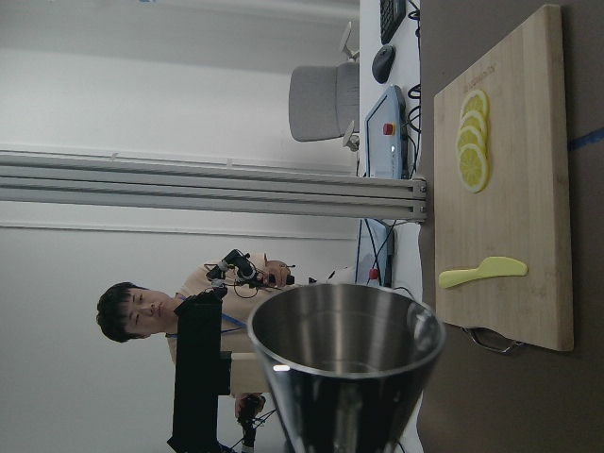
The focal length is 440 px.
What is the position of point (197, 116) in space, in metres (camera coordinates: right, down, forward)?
(-0.637, -0.684, 2.669)

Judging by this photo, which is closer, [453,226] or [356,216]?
[453,226]

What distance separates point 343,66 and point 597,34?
2.10 m

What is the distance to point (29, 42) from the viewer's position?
8.379ft

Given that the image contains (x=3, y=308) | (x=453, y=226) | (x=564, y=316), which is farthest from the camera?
(x=3, y=308)

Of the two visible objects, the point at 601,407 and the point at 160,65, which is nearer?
the point at 601,407

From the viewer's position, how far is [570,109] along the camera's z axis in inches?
16.02

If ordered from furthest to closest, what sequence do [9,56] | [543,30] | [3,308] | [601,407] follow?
[9,56]
[3,308]
[543,30]
[601,407]

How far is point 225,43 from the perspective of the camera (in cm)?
276.5

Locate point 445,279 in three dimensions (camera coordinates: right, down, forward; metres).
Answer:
(0.190, 0.067, 0.581)

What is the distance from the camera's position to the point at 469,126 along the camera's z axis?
20.76 inches

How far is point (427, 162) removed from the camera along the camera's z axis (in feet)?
2.25

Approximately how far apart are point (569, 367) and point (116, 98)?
8.962 ft

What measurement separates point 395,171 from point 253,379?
0.70 meters

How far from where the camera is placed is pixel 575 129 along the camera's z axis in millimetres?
401

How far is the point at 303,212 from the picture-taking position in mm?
662

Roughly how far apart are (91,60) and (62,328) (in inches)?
61.32

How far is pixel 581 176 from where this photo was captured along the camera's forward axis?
391mm

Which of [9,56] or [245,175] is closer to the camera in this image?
[245,175]

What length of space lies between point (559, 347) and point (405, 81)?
84.1 cm

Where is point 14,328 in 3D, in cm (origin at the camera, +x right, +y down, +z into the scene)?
(-152.8, 53.1, 231.9)

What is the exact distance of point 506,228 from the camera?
0.47 m

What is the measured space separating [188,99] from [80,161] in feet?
7.26
